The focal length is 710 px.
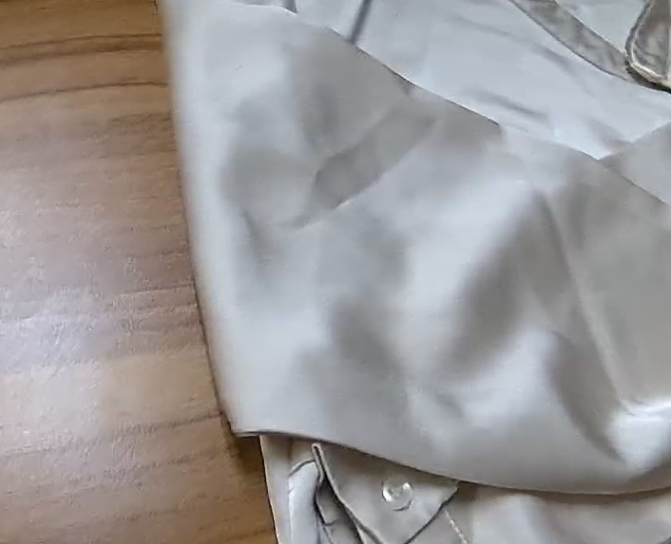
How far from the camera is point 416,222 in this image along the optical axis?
27.7cm

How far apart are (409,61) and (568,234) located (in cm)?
10.6

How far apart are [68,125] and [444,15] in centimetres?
19.3

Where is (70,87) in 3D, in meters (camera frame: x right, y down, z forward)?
(-0.105, -0.079, 0.273)

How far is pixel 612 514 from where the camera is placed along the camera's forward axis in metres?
0.24

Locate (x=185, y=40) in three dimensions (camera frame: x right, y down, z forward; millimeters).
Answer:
(-61, -101, 291)

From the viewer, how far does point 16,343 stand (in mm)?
218

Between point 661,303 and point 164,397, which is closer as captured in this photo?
point 164,397

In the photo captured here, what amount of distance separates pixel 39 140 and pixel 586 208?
232 mm

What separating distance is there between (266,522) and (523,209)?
16.8 cm

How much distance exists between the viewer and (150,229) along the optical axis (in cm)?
25.1

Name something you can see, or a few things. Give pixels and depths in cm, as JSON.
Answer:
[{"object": "satin shirt", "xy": [472, 261], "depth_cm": 27.6}, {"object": "bench", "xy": [7, 338], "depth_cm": 21.8}]

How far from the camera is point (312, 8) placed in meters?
0.31

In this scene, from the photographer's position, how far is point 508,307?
10.67 inches

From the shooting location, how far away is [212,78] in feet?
0.93

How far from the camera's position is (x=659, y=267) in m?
0.30

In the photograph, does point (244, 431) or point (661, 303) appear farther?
point (661, 303)
